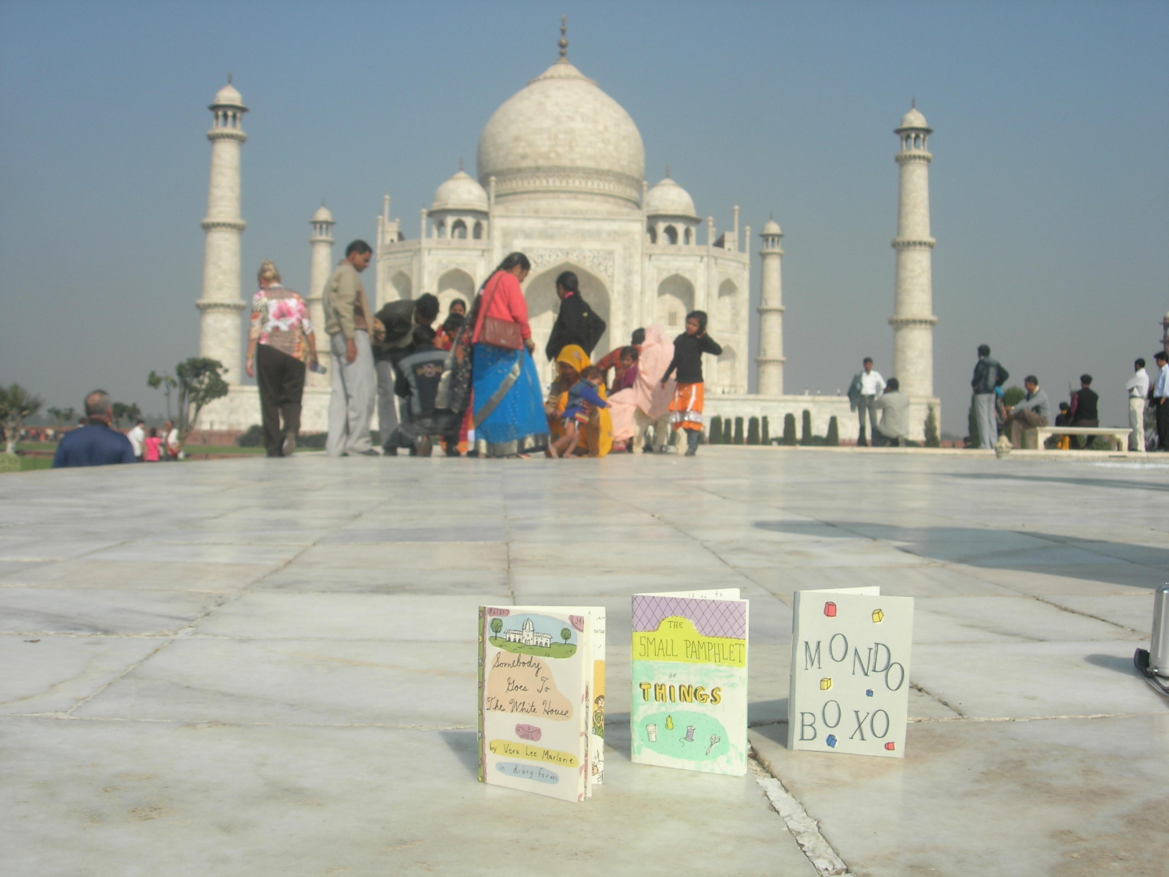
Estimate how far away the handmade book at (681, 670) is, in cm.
166.5
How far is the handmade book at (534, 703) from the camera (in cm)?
155.8
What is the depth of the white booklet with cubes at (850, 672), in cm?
170.4
